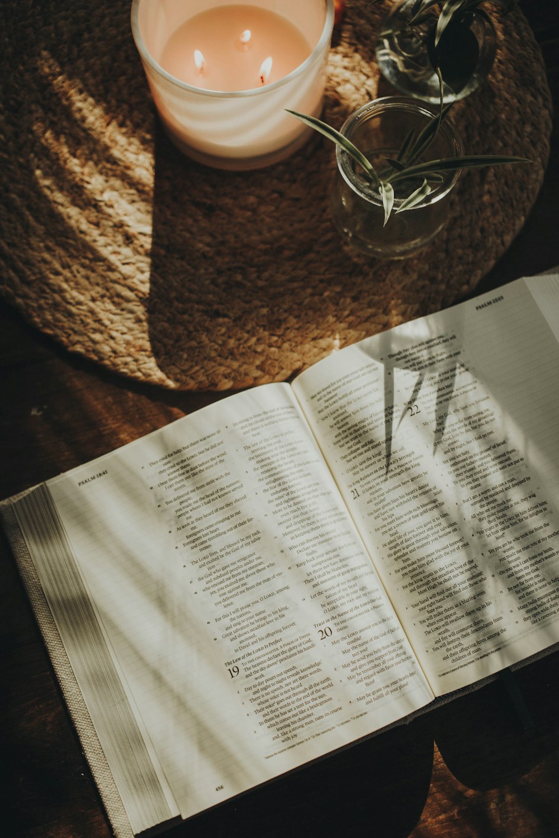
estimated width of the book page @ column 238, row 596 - 170 millimetres
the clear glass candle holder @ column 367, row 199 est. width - 74 millimetres
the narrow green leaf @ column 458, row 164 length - 79 millimetres
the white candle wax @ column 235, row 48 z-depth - 502 millimetres
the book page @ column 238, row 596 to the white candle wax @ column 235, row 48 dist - 343 millimetres
